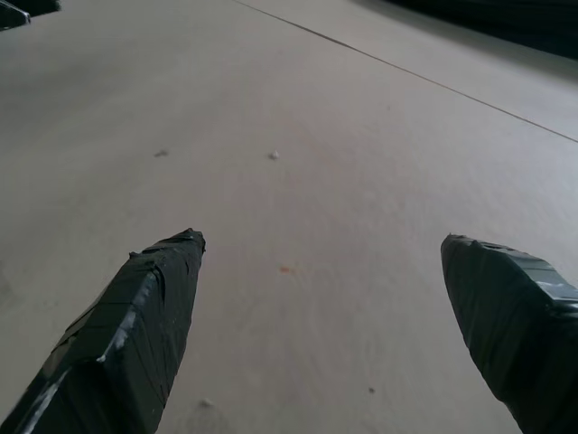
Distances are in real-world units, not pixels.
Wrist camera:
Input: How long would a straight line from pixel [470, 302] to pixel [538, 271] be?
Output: 20 mm.
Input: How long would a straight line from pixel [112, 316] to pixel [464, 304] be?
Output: 80 mm.
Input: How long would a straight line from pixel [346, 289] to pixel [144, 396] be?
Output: 118 mm.
